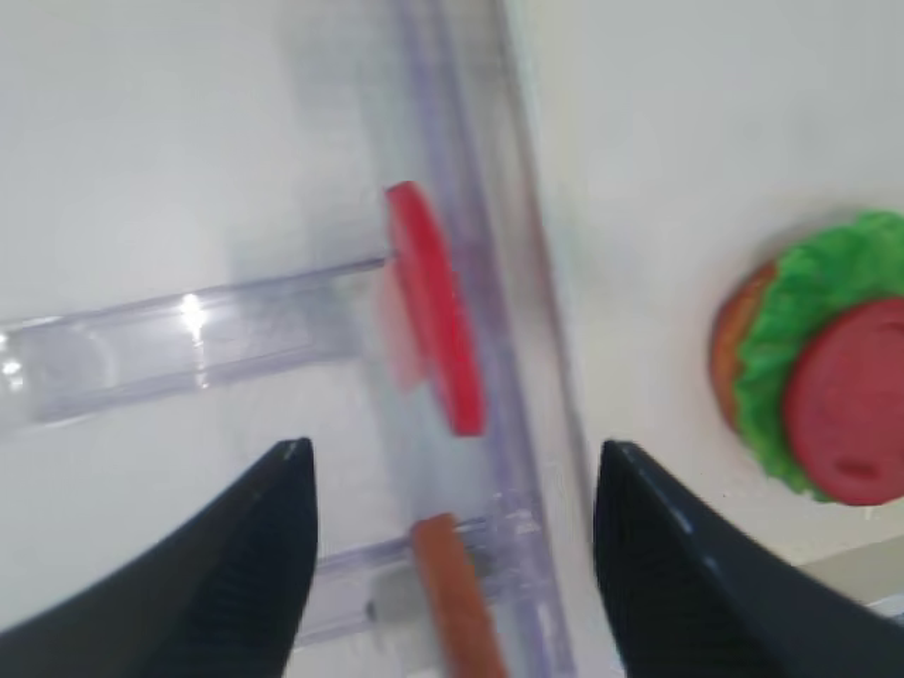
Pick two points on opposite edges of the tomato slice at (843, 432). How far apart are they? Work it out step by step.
Actual size ~ 7.3 cm
Opposite edges: (843, 315), (843, 502)
Size in the image = 502 - 315 = 187 px
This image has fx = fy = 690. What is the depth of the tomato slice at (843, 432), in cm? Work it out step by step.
Distance = focal length * actual size / size in the image = 690 * 7.3 / 187 = 26.9 cm
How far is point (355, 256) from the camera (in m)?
0.248
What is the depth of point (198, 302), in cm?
24.1
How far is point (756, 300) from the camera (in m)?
0.264
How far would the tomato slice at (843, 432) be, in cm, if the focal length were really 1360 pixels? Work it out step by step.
Distance = focal length * actual size / size in the image = 1360 * 7.3 / 187 = 53.1 cm
